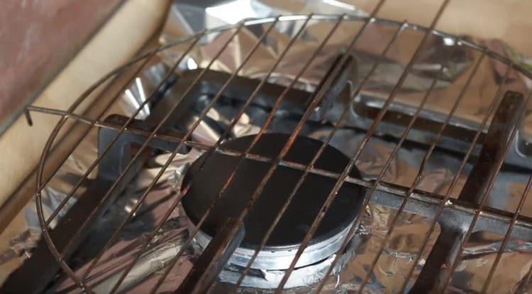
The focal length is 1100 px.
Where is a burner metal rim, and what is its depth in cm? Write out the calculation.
Pixel: (281, 253)
Opposite edges: (202, 247), (340, 247)
Apparent size = 340 − 202 = 138 px
True size ≈ 5.6 cm
Distance = focal length × true size ÷ apparent size = 1100 × 5.6 ÷ 138 = 44.6 cm
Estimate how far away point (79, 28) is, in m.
0.545
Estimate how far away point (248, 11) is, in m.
0.598
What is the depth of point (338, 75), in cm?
52.7
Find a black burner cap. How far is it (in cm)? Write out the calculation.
Pixel: (272, 192)
Opposite edges: (184, 186), (362, 196)
Apparent size = √((362 − 184)² + (196 − 186)²) = 178 px
True size ≈ 7.6 cm
Distance = focal length × true size ÷ apparent size = 1100 × 7.6 ÷ 178 = 47.0 cm
